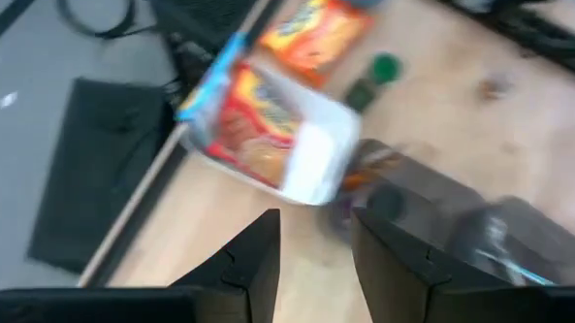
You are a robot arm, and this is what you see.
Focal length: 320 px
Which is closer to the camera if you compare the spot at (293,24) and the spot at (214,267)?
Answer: the spot at (214,267)
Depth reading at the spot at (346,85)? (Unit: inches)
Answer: about 20.1 inches
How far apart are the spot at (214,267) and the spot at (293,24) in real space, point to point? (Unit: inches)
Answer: about 19.0 inches
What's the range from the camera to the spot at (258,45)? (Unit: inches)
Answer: about 19.3 inches
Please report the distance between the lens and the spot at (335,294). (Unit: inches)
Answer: about 17.0 inches
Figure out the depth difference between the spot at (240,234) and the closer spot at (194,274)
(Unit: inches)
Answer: about 0.8 inches
